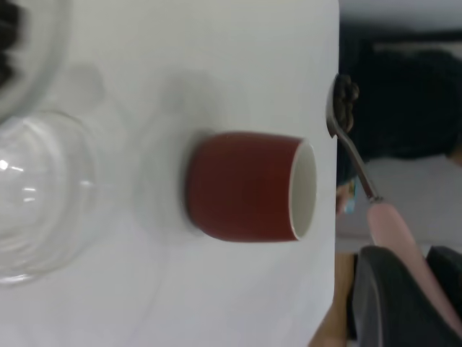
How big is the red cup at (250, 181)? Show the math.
Real size ≈ 8.5 cm
Edge pixels: (250, 133), (250, 241)
Apparent size = 241 - 133 = 108 px
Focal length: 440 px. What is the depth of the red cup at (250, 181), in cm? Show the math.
Depth = focal length · real size / apparent size = 440 · 8.5 / 108 = 34.6 cm
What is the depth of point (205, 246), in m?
0.396
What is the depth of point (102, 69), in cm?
26.8
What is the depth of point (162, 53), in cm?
32.3
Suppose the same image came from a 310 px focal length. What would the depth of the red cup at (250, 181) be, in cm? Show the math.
Depth = focal length · real size / apparent size = 310 · 8.5 / 108 = 24.4 cm
